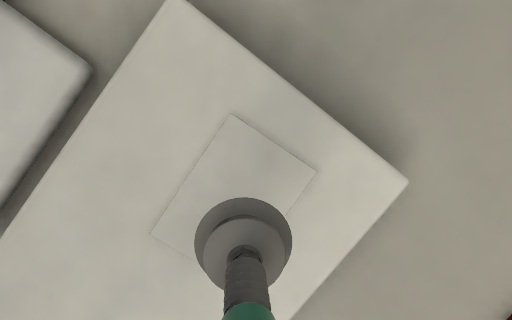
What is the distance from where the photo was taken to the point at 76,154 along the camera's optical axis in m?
0.264

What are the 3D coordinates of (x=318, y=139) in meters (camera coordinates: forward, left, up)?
(0.268, -0.041, 0.014)

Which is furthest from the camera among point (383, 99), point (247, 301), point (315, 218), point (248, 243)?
point (383, 99)

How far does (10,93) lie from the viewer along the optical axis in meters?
0.268

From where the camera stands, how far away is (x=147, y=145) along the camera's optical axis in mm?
264

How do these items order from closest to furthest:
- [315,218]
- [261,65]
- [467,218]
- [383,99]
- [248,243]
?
[248,243] → [261,65] → [315,218] → [383,99] → [467,218]

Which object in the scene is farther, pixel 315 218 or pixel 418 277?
pixel 418 277

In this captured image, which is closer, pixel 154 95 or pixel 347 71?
pixel 154 95

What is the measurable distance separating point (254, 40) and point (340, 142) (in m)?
0.094

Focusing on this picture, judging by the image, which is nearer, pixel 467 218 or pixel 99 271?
pixel 99 271

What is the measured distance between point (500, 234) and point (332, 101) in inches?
7.06

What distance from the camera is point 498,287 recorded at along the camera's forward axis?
1.125 feet

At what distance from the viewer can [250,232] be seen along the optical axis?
16.9 centimetres

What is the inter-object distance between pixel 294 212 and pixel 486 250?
176 millimetres

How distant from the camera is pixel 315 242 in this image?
284 millimetres

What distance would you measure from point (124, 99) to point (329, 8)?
153mm

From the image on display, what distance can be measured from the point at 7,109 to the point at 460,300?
1.239 feet

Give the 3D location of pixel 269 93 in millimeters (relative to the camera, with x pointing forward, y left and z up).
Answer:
(260, -9, 42)

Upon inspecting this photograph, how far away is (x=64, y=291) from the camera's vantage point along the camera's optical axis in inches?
11.21

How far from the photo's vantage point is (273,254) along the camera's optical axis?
0.564 feet

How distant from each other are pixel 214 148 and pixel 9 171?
14.4 cm

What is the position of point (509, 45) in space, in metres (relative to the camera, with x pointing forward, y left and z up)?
(0.296, -0.184, 0.083)

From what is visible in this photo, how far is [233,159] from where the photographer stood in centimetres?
26.7
